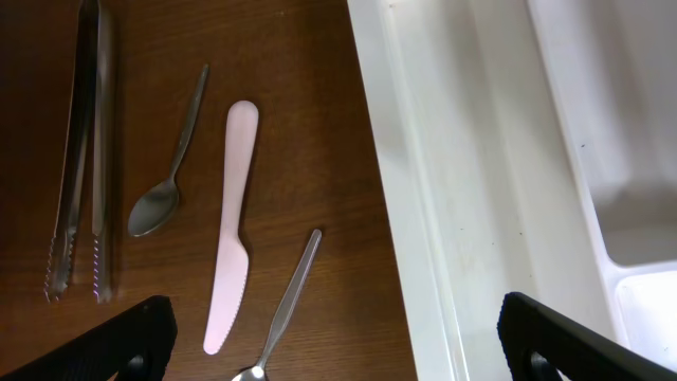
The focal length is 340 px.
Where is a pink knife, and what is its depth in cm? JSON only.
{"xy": [243, 114], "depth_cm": 24.5}
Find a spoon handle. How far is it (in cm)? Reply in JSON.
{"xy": [191, 118], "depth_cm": 25.7}
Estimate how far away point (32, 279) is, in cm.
26.6
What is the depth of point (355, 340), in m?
0.219
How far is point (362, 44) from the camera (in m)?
0.189
